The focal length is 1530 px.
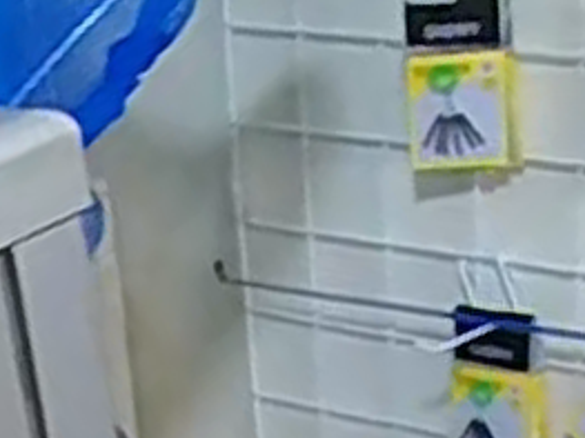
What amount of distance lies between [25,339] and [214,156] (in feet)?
1.565

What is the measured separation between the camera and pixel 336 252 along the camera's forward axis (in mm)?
870

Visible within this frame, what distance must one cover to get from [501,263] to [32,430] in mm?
437

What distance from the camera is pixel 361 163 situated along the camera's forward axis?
84.6 centimetres

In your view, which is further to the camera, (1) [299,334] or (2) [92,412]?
(1) [299,334]

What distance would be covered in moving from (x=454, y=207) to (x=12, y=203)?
449 millimetres

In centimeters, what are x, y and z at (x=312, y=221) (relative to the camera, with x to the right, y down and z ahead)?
(1.2, 0.1, 87.2)

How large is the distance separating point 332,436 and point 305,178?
164 millimetres

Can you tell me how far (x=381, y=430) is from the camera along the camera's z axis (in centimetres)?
89.8

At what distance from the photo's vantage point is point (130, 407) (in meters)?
0.999

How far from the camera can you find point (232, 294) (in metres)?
0.914

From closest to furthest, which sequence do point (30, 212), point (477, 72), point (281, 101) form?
point (30, 212) < point (477, 72) < point (281, 101)

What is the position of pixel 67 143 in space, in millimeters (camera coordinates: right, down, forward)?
(-61, -20, 419)

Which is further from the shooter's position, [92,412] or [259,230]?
[259,230]

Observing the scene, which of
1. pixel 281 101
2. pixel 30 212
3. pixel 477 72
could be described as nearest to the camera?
pixel 30 212

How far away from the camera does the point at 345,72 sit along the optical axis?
83.2 cm

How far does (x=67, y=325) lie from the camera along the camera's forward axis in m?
0.429

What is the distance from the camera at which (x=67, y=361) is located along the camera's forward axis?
1.411 feet

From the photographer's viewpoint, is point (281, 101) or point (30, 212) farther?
point (281, 101)

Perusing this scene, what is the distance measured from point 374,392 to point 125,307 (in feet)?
0.592

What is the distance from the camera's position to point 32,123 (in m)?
0.422

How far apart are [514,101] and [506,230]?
7.6 cm

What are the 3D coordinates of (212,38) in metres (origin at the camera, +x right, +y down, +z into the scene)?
(-0.045, -0.101, 0.865)
